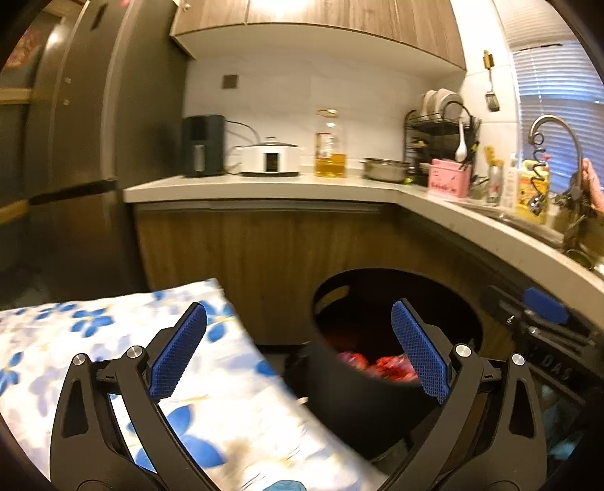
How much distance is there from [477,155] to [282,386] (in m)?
1.274

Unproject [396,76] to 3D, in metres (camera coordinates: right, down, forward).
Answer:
(0.598, -1.012, 1.058)

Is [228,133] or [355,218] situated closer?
[355,218]

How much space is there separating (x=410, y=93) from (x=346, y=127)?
52.4 cm

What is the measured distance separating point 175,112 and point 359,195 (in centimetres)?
103.6

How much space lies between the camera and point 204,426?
154mm

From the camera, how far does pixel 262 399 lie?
20.5 centimetres

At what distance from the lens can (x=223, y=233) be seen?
2.466 feet

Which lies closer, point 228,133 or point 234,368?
point 234,368

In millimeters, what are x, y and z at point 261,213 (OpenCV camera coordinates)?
(-125, -90, 741)

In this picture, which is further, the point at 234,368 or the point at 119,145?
the point at 119,145

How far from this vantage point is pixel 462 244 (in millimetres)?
436

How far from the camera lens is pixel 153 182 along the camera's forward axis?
78.8 centimetres

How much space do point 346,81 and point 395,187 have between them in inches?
30.64

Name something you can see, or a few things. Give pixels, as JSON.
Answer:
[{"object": "blue-flowered white cloth", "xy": [113, 348]}, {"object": "bin", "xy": [381, 366]}]

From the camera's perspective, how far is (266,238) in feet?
2.525

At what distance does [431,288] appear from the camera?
30.9 centimetres

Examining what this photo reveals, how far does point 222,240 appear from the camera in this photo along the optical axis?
29.88 inches
